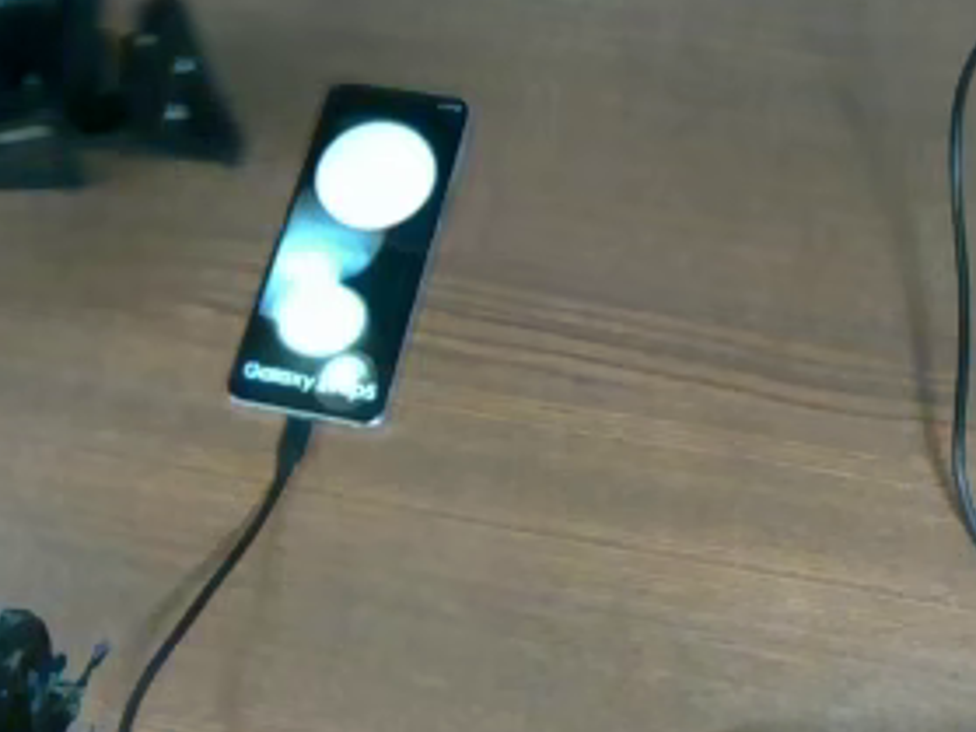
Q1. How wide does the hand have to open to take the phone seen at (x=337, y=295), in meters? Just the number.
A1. 0.069

